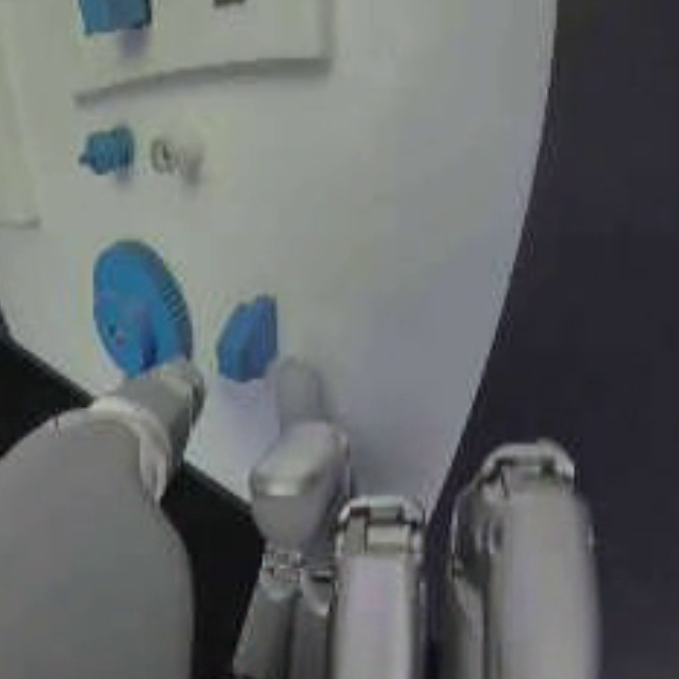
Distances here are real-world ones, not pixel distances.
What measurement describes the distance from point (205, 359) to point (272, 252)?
0.065 metres

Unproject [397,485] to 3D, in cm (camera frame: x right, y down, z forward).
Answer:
(2.5, 4.6, 15.7)

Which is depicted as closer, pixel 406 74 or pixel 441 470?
pixel 406 74

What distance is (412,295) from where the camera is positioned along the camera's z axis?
0.125 m

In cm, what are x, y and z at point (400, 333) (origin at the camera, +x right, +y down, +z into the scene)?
(2.0, -0.2, 13.2)

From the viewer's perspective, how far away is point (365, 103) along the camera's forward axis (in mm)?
107

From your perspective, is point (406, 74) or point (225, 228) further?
point (225, 228)

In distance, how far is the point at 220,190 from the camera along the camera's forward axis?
13.9cm

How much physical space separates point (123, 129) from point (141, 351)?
82 millimetres

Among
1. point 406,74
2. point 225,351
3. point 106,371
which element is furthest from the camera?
point 106,371

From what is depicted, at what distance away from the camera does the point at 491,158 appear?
0.099 m

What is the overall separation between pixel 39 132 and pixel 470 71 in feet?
0.666

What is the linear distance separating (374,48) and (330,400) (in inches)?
3.96

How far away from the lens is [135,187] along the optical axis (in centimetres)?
15.5

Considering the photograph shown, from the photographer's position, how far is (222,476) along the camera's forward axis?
0.690ft

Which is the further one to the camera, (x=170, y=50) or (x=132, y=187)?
(x=132, y=187)

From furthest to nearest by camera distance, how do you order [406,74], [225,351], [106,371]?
[106,371] → [225,351] → [406,74]

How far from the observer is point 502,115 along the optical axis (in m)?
0.094

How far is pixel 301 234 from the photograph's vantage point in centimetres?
13.3

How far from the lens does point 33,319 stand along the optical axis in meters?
0.265

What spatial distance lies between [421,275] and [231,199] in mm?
69

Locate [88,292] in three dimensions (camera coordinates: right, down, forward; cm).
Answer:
(-14.7, -3.0, 20.7)

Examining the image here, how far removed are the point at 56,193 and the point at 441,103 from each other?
0.197m
